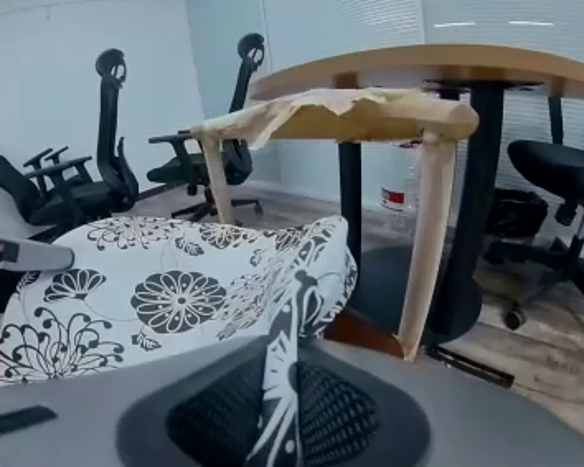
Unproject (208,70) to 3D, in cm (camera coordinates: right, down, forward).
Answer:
(-76.3, -148.8, 192.5)

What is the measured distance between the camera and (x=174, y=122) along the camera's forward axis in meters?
2.080

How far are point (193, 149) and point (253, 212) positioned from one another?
3.614 feet

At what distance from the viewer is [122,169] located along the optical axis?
111.0 centimetres

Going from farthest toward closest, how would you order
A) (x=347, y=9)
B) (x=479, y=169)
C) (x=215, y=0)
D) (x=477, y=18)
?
(x=215, y=0)
(x=347, y=9)
(x=477, y=18)
(x=479, y=169)

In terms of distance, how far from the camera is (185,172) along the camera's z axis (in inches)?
47.20

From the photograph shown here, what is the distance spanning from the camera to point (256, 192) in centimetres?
207.4

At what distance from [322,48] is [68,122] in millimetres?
2013

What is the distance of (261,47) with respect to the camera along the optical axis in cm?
117.2

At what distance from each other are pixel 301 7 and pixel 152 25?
150.8 centimetres

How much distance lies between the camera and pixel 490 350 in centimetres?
60.7

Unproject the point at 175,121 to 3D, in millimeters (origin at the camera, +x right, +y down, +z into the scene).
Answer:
(-1111, -1059, 2086)

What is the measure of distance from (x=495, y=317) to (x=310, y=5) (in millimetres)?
1785

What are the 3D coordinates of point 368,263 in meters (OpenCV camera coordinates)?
(0.307, 0.121, 0.973)

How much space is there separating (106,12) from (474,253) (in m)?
2.906

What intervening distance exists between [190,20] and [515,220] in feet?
9.519

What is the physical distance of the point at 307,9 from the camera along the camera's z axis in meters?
1.146

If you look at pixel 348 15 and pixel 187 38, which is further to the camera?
pixel 187 38

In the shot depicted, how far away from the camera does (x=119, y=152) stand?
3.663 ft

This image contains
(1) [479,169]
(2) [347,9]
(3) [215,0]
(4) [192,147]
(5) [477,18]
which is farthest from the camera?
(4) [192,147]

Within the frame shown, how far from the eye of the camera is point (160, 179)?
47.40 inches

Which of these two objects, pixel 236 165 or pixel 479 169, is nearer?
pixel 479 169
